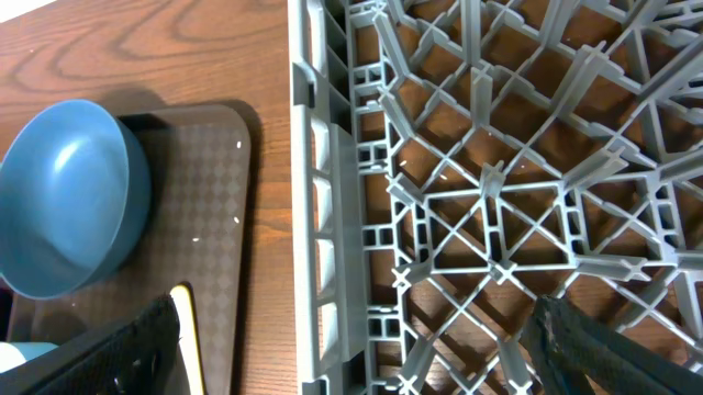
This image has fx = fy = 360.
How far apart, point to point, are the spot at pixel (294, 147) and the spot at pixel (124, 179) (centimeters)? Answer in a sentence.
Going straight from the spot at pixel (294, 147) to the spot at pixel (124, 179) covers 27.3cm.
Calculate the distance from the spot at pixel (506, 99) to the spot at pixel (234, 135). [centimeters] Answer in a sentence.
The distance of the spot at pixel (506, 99) from the spot at pixel (234, 135) is about 24.5cm.
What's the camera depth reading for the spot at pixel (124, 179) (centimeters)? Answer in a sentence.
The spot at pixel (124, 179) appears at a camera distance of 38.4cm.
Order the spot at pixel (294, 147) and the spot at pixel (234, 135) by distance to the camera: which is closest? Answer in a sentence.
The spot at pixel (294, 147) and the spot at pixel (234, 135) differ in depth, and the closer of them is the spot at pixel (294, 147).
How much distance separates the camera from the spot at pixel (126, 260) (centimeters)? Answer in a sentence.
The range from the camera to the spot at pixel (126, 260) is 37.2cm.
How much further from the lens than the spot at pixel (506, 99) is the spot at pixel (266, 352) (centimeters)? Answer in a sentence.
The offset in depth of the spot at pixel (266, 352) relative to the spot at pixel (506, 99) is 4.2cm.
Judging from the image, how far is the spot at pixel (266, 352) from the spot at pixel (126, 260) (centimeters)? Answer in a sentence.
Taking depth into account, the spot at pixel (266, 352) and the spot at pixel (126, 260) are 18.7cm apart.
